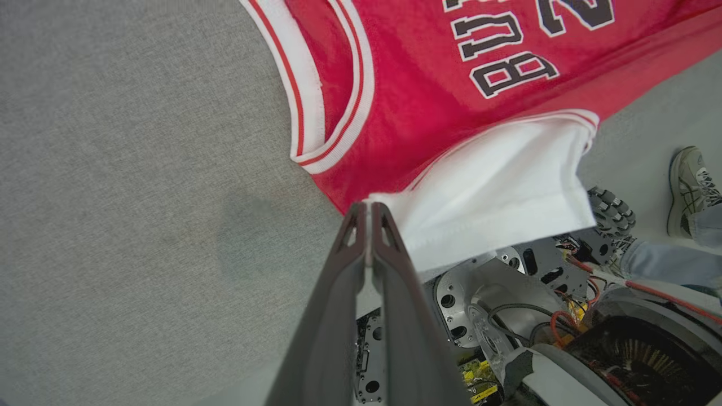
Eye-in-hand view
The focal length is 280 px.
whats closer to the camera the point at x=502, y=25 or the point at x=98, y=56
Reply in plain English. Between the point at x=502, y=25 and the point at x=98, y=56, the one more in the foreground is the point at x=98, y=56.
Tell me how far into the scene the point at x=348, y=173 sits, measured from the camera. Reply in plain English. The camera's distance to the point at x=348, y=173 comes out to 19.9 centimeters.
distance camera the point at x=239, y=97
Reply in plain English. The z-distance from the camera to the point at x=239, y=97 is 17.7 centimeters.
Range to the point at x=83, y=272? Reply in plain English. In camera coordinates, the point at x=83, y=272 has a depth of 18.0 centimeters.
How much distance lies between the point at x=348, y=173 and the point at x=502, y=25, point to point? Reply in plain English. The distance of the point at x=348, y=173 from the point at x=502, y=25 is about 15.9 centimeters.
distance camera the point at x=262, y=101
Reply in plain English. In camera coordinates, the point at x=262, y=101 has a depth of 18.1 centimeters.
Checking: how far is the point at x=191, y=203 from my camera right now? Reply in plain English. Relative to the camera, the point at x=191, y=203 sits at a depth of 18.5 centimeters.
